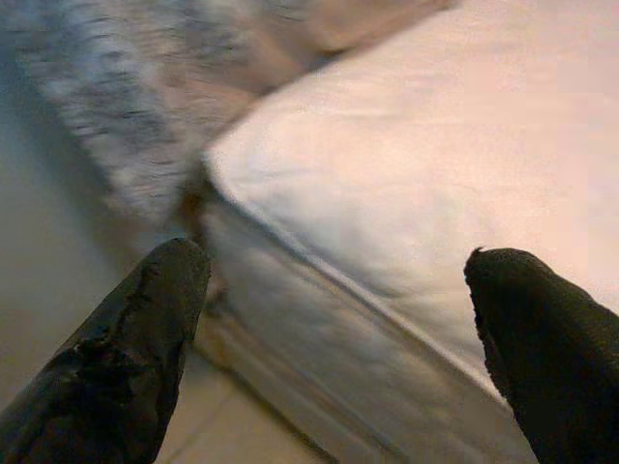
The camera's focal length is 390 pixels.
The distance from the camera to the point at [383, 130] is 44cm.
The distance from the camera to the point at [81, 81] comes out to 35cm.
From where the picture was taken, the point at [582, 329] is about 6cm away.
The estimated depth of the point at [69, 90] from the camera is 35cm.
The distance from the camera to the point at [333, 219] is 38cm.
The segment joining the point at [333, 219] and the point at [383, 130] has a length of 14cm.
